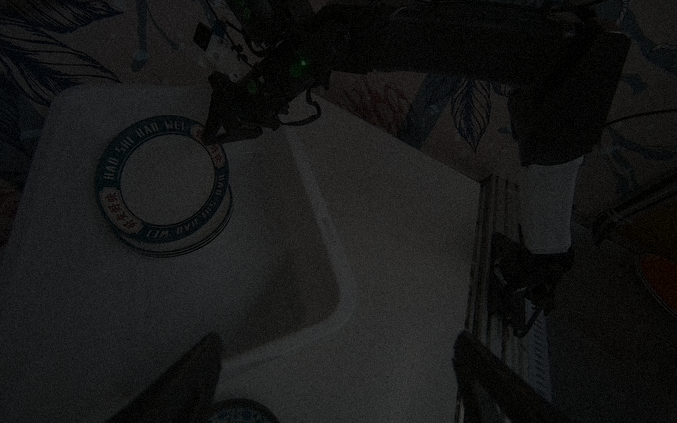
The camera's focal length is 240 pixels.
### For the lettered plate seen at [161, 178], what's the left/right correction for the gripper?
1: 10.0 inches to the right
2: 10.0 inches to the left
2

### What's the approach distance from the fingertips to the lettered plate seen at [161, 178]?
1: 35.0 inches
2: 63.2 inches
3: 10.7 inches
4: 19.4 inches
3

